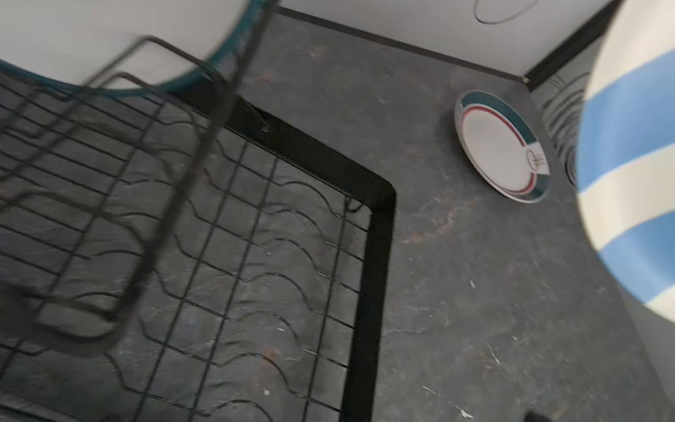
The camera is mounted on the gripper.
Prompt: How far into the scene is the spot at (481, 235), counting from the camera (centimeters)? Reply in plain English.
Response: From where the picture was taken, the spot at (481, 235) is about 59.9cm away.

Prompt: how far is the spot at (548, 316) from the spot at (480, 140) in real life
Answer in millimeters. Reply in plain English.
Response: distance from the spot at (480, 140) to the spot at (548, 316) is roughly 268mm

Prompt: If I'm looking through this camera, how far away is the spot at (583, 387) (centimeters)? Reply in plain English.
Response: The distance from the camera to the spot at (583, 387) is 56.9cm.

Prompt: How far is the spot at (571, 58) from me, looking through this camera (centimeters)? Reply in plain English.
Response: From the lens, the spot at (571, 58) is about 83.8cm away.

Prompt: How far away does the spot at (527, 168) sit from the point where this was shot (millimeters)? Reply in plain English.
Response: Looking through the camera, the spot at (527, 168) is about 708mm away.

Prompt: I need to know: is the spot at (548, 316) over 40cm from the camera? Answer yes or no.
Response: yes

